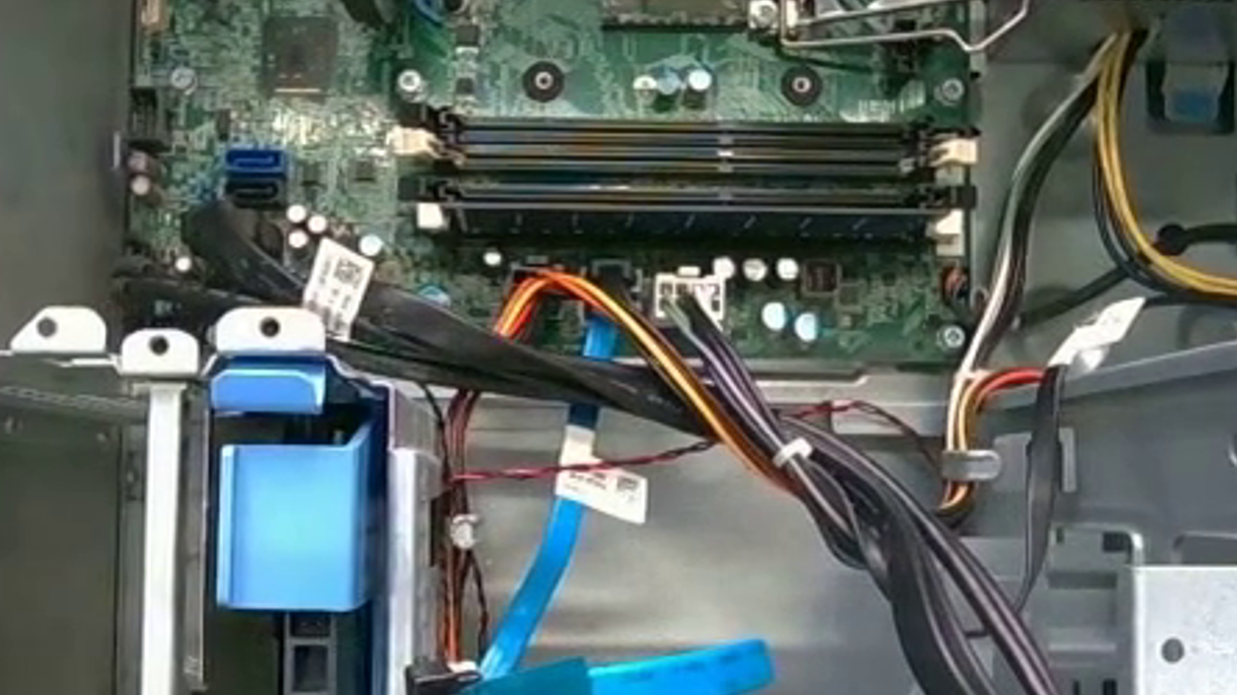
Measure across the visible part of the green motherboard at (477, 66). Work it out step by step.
True span ~ 24.2 cm
Edge pixels: (137, 66), (968, 66)
Apparent span = 968 - 137 = 831 px
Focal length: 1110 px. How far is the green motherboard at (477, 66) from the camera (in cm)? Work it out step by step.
Depth = focal length * true span / apparent span = 1110 * 24.2 / 831 = 32.3 cm
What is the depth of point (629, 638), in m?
0.33
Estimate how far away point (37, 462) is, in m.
0.27
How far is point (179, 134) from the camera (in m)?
0.32
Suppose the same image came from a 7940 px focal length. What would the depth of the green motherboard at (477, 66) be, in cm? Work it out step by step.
Depth = focal length * true span / apparent span = 7940 * 24.2 / 831 = 231.2 cm
